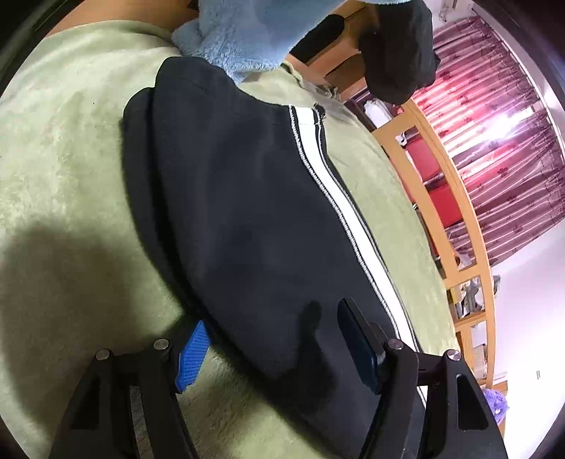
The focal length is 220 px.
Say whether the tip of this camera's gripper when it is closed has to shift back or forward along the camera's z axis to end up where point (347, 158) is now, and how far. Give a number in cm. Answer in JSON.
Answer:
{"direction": "forward", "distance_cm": 25.4}

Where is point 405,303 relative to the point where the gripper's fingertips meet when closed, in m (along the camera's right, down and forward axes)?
(0.216, 0.065, 0.185)

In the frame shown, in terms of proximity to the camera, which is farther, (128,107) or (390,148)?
(390,148)

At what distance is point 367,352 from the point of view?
0.243 ft

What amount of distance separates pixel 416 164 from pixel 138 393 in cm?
203.1

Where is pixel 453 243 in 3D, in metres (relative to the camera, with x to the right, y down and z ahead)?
(1.812, -0.022, 1.725)

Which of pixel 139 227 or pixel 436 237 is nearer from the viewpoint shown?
pixel 139 227

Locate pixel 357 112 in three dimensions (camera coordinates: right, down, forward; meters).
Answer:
(0.543, -0.910, 1.227)

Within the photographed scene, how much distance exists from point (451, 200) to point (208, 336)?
2.080 metres

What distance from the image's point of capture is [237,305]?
0.099m

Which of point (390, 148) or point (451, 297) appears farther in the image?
point (451, 297)

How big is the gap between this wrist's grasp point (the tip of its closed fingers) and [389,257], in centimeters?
26.8

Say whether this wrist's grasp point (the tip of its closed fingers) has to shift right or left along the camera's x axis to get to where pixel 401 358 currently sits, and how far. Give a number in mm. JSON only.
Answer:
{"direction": "right", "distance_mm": 45}

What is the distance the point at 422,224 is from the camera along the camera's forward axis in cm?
74.4

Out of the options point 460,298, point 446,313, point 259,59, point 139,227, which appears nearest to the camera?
point 139,227

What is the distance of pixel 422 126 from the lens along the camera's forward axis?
0.557m

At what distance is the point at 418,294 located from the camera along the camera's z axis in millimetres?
397

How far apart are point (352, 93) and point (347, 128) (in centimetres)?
29.4

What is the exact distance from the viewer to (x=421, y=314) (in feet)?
1.221

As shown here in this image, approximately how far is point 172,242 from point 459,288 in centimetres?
186.3

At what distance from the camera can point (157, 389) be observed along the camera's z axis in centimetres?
4.8

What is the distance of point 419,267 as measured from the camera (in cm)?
48.3

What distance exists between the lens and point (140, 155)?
0.093 metres

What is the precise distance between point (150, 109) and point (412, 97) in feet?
7.179

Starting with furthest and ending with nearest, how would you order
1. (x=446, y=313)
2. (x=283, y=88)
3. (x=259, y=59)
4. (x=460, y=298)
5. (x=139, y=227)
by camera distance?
(x=460, y=298) → (x=446, y=313) → (x=283, y=88) → (x=259, y=59) → (x=139, y=227)

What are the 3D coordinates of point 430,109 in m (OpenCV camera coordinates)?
(1.370, -1.222, 1.312)

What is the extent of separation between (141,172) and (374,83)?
0.555 metres
